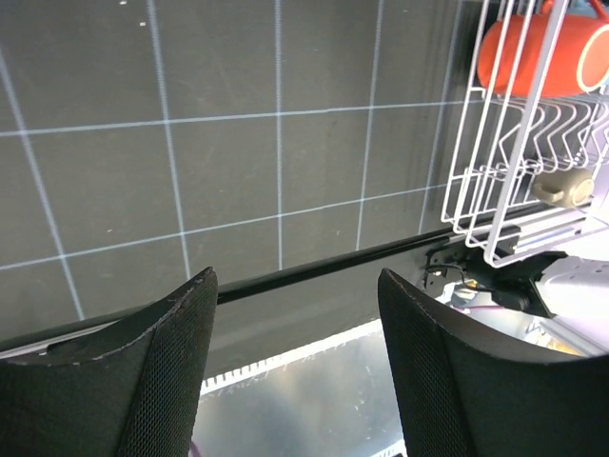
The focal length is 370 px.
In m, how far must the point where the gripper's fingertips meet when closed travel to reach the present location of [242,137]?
0.240

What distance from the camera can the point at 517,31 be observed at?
37.2 cm

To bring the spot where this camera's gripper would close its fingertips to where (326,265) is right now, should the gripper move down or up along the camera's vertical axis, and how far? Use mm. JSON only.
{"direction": "down", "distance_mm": 26}

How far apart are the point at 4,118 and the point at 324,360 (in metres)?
0.457

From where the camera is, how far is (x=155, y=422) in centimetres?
8.5

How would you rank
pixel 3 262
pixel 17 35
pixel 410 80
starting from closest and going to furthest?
pixel 17 35 → pixel 3 262 → pixel 410 80

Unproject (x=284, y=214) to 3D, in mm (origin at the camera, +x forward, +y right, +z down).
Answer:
(414, -24, -18)

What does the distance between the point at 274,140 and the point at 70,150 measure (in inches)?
6.96

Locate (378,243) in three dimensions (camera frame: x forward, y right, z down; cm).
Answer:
(49.8, 9.7, 1.7)

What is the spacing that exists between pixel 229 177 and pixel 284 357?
10.42 inches

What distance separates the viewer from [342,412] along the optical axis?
2.032ft

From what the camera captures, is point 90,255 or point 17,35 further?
point 90,255

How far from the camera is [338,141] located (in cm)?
40.6

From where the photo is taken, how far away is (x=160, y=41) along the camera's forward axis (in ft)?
0.966

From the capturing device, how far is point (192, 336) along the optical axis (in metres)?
0.113

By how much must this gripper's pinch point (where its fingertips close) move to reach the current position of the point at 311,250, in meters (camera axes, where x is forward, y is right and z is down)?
(0.304, 0.011, 0.006)

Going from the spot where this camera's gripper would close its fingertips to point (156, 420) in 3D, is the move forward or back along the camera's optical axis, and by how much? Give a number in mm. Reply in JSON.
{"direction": "back", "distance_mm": 64}

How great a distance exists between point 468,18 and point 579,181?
11.05 inches

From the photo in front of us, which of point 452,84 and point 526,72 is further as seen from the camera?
point 452,84

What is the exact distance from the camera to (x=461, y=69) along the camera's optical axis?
0.440 metres

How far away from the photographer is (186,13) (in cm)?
29.4

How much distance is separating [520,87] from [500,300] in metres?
0.284

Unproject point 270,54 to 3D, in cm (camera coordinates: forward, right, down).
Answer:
(33.6, -3.1, -15.9)

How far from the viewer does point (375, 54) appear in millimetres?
382

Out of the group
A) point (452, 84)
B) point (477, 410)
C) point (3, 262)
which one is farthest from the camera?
point (452, 84)

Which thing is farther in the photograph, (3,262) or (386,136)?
(386,136)

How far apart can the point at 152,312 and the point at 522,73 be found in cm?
42.2
